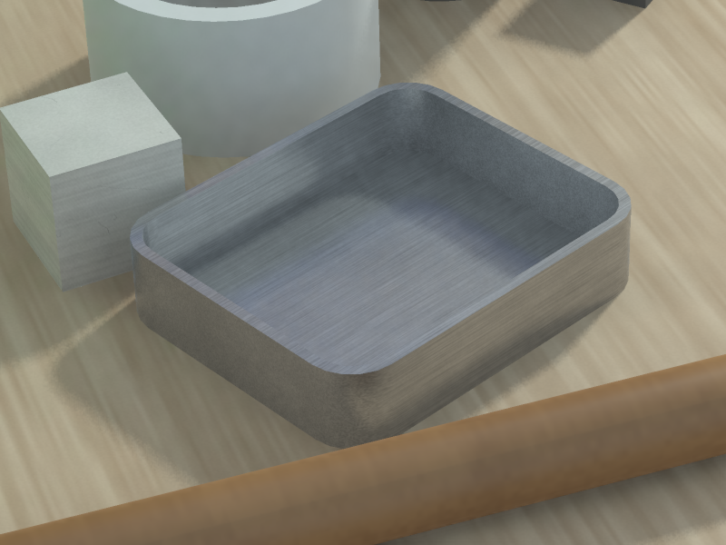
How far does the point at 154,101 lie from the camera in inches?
32.51

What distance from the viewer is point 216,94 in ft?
2.683

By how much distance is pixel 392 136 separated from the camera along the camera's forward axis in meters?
0.822

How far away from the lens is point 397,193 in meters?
0.808

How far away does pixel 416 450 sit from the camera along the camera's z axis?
679mm

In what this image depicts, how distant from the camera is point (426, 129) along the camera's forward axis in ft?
2.688

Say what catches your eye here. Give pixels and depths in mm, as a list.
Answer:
- tray (380, 262): 781 mm

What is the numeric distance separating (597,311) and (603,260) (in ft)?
0.052

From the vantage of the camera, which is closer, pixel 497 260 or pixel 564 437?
pixel 564 437

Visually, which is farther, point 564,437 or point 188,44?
point 188,44

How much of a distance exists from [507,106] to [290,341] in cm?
16.3

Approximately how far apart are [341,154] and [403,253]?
43 mm

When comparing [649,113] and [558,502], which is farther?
[649,113]

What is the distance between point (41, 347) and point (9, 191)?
63mm

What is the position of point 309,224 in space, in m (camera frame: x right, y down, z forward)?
(-0.016, -0.014, 0.796)

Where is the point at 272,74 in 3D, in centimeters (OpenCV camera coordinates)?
(-2.7, -5.9, 81.6)

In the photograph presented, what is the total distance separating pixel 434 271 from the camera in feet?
2.548

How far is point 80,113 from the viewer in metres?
0.780
